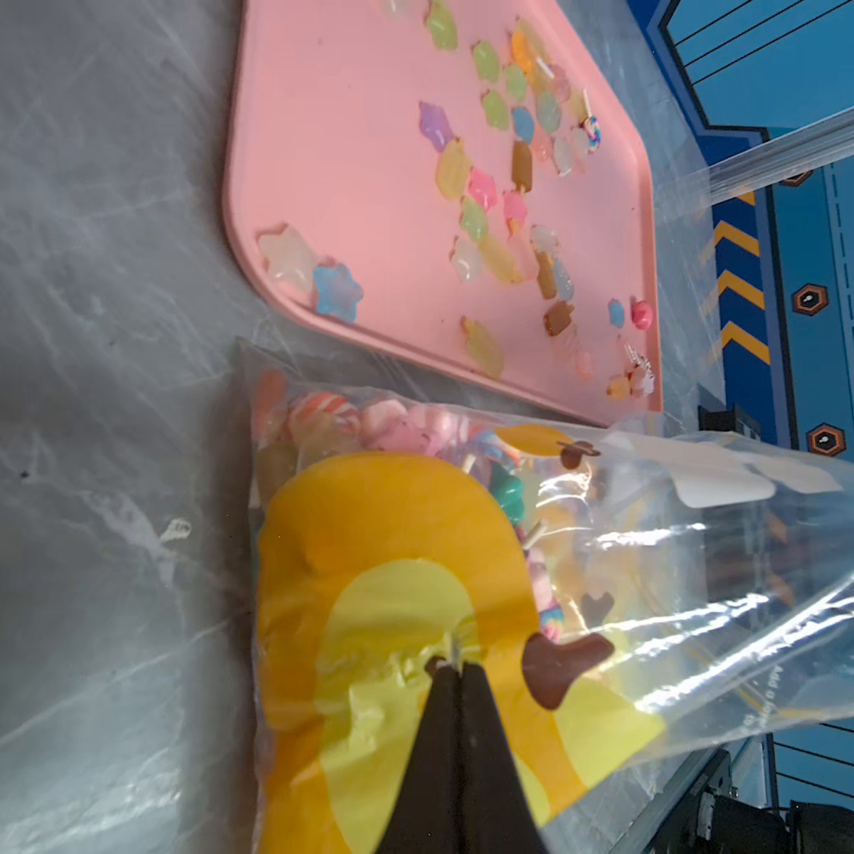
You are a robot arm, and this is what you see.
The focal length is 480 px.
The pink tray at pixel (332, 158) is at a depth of 19 cm.
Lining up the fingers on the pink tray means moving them 5 cm left and 9 cm up.
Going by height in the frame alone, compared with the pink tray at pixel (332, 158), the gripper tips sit lower.
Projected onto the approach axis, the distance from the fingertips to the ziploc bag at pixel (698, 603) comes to 4 cm.
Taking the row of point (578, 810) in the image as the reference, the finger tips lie above it.
